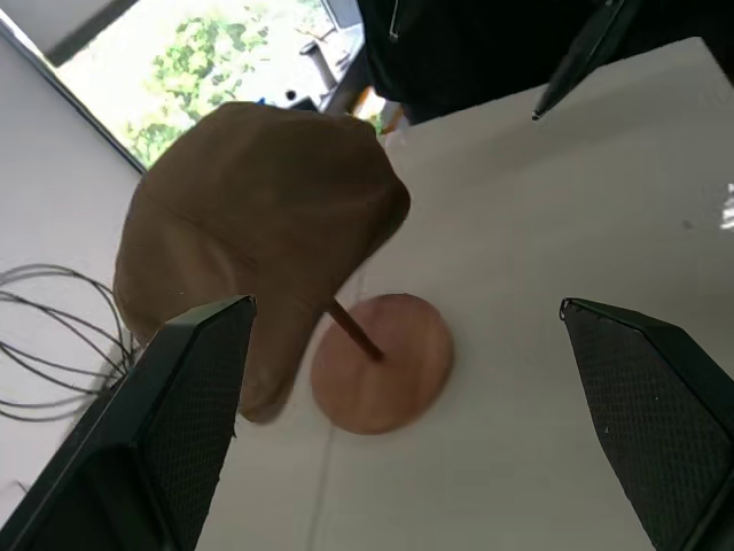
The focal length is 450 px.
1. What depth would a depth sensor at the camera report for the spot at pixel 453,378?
37.6 centimetres.
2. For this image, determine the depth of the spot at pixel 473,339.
39.1 centimetres.
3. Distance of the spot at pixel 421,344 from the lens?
39.9 centimetres.
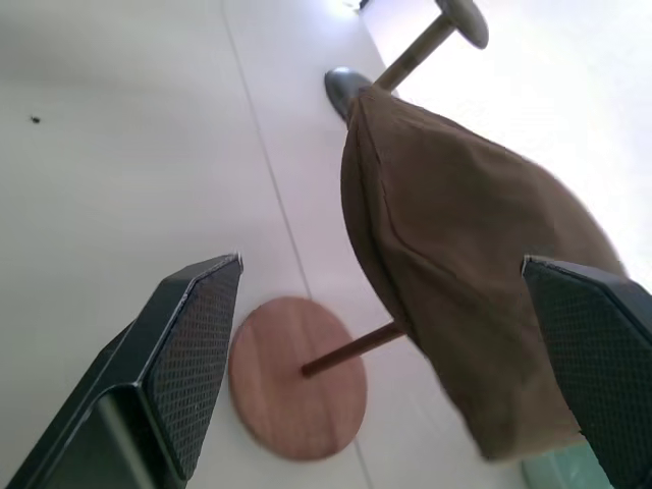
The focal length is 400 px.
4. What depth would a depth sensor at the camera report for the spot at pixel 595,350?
7.5 centimetres.
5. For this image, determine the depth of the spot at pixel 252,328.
32.6 centimetres.
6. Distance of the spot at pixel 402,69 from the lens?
59.0 centimetres.
